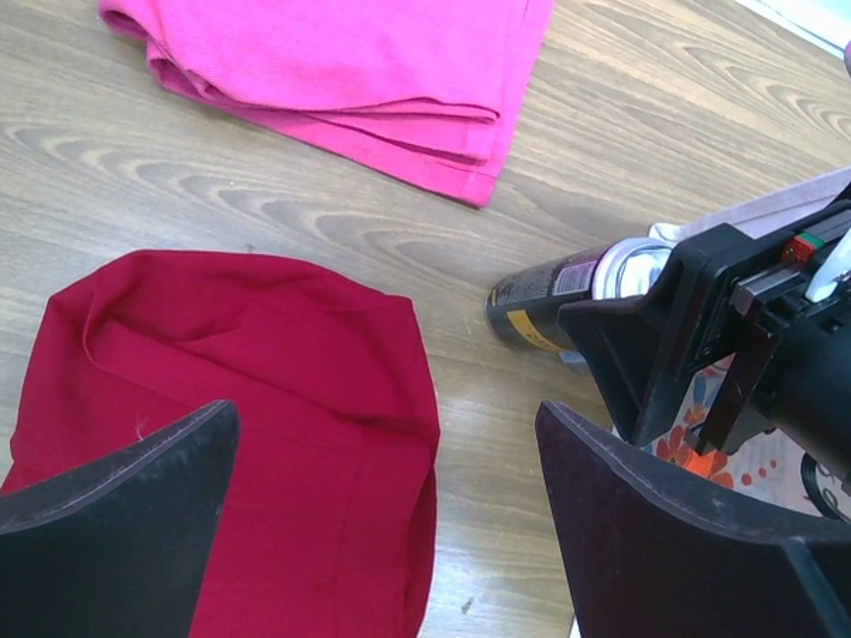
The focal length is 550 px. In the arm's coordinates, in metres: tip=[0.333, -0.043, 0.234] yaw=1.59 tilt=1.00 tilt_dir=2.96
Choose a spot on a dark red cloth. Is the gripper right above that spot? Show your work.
Dark red cloth: at (318, 578)
Where the gripper would land: (304, 407)
Offset right in the picture: about 0.008 m
Offset up in the picture: about -0.098 m
Picture right, in the arm's axes = (cos(yaw), sin(yaw)) = (cos(1.59), sin(1.59)) = (-0.019, 1.000)
Picture up, in the arm's axes = (-sin(yaw), cos(yaw)) = (-1.000, -0.019)
Move = offset right * picture right + offset up * picture up = 0.008 * (-0.019, 1.000) + (-0.098) * (-1.000, -0.019) = (0.098, 0.010) m
Goal = tip + move = (0.333, -0.043) + (0.098, 0.010) = (0.431, -0.033) m
Length of the move = sqrt(0.098^2 + 0.010^2) = 0.099 m
Lined up (within 0.02 m)? 0.099 >= 0.02, so no
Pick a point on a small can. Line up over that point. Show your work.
Small can: at (525, 299)
Where the gripper would land: (304, 407)
Offset right in the picture: about 0.128 m
Offset up in the picture: about 0.065 m
Picture right, in the arm's axes = (cos(yaw), sin(yaw)) = (cos(1.59), sin(1.59)) = (-0.019, 1.000)
Picture up, in the arm's axes = (-sin(yaw), cos(yaw)) = (-1.000, -0.019)
Move = offset right * picture right + offset up * picture up = 0.128 * (-0.019, 1.000) + 0.065 * (-1.000, -0.019) = (-0.067, 0.127) m
Goal = tip + move = (0.333, -0.043) + (-0.067, 0.127) = (0.266, 0.084) m
Length of the move = sqrt((-0.067)^2 + 0.127^2) = 0.144 m
Already lined up (within 0.02 m)? 0.144 >= 0.02, so no
